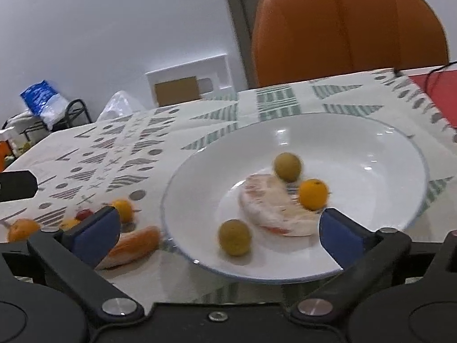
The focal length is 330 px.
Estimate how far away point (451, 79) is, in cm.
41.2
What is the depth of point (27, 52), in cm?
187.8
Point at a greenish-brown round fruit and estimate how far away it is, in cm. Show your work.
Location: (287, 166)
Edges: (287, 152), (287, 184)
Size in the image = 184 - 152 = 32 px
Actual size ≈ 2.8 cm
Depth = focal length · actual size / size in the image = 330 · 2.8 / 32 = 28.9 cm
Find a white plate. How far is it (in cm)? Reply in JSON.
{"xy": [405, 193], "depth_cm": 20.6}
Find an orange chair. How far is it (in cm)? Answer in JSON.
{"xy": [347, 27], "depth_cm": 73.7}
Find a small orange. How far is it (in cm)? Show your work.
Location: (314, 193)
Edges: (297, 191), (328, 198)
Size in the image = √((328 - 297)² + (198 - 191)²) = 32 px
Actual size ≈ 2.5 cm
Depth = focal length · actual size / size in the image = 330 · 2.5 / 32 = 25.8 cm
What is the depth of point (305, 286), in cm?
19.5
